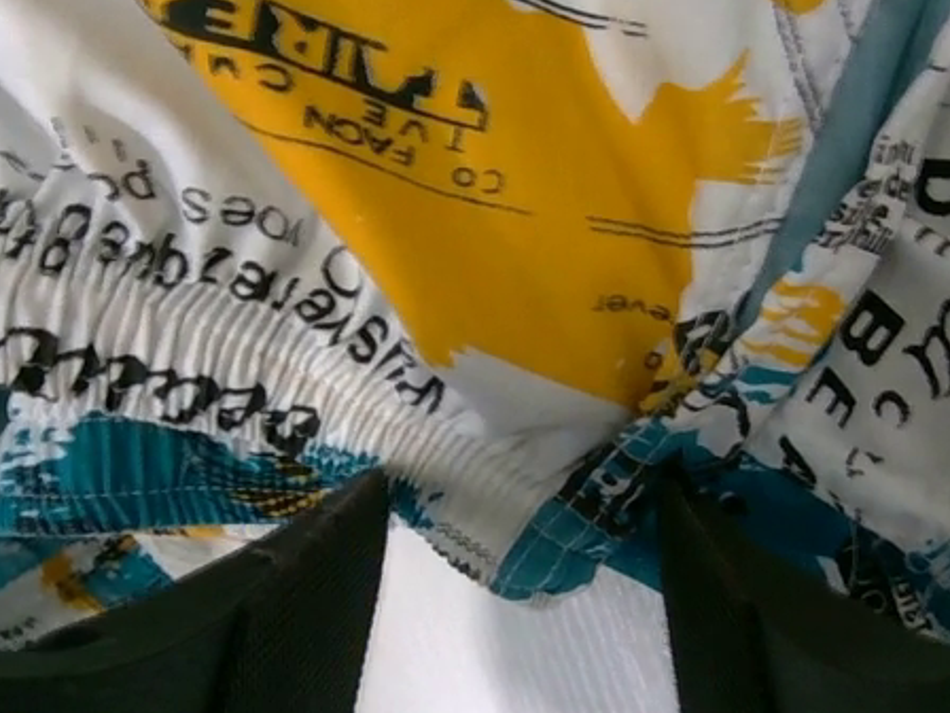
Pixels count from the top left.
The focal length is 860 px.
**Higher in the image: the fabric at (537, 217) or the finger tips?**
The fabric at (537, 217).

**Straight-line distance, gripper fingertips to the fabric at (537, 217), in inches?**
1.9 in.

